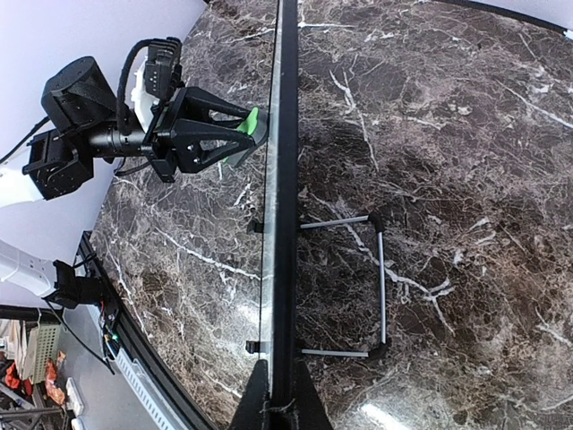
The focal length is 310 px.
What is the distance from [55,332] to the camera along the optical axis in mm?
721

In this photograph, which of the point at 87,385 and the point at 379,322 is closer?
the point at 379,322

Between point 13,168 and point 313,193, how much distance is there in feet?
1.240

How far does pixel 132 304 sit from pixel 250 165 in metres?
0.360

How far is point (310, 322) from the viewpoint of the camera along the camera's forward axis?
339 mm

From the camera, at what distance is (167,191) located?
53.4 centimetres

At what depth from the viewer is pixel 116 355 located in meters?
0.539

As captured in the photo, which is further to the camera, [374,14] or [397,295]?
[374,14]

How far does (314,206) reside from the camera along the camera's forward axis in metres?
0.369

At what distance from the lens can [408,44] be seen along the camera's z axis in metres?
0.338

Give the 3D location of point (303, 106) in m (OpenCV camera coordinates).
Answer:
(0.034, -0.153, 0.409)

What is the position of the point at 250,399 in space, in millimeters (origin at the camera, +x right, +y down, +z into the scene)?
(-7, 47, 69)

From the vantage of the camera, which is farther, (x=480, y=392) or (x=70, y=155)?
(x=70, y=155)

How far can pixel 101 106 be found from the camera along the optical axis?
10.53 inches

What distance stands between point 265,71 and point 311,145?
0.175 meters

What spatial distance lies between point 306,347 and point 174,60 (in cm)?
32.7

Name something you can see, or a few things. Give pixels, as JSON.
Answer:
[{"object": "wire stand", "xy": [380, 269]}]

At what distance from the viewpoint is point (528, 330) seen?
0.697 feet
